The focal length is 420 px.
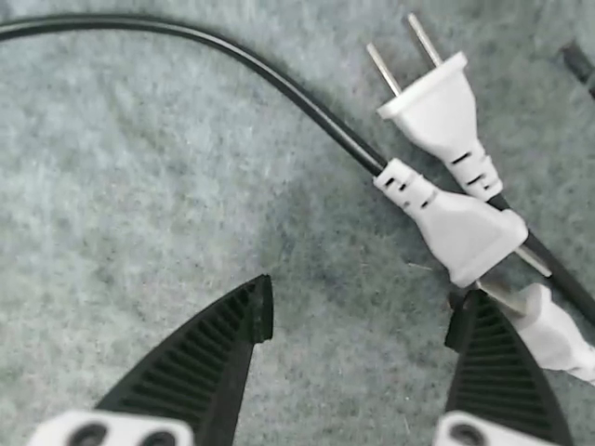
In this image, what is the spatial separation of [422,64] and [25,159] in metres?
0.119

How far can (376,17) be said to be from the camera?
11.9cm

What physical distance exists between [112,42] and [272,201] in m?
0.063

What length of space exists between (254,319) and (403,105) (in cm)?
7.0

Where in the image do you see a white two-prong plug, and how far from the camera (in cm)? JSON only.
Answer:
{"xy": [438, 98], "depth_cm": 11.5}

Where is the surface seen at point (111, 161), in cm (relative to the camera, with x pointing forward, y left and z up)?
(12.4, 5.4, 1.7)

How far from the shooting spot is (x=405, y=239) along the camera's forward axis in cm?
12.9

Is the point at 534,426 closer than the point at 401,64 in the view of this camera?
Yes

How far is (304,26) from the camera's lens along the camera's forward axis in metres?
0.119

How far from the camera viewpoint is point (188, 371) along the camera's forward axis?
9.0 cm

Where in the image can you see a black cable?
[235,54]

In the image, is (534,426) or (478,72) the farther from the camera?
(478,72)

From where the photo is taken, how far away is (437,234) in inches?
4.86

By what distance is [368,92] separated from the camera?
122 mm

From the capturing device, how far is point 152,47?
119 millimetres

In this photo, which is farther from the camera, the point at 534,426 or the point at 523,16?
the point at 523,16

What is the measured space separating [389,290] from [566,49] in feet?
0.285

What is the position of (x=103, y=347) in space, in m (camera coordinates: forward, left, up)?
(0.134, 0.060, -0.041)

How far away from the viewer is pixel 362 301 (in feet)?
0.434
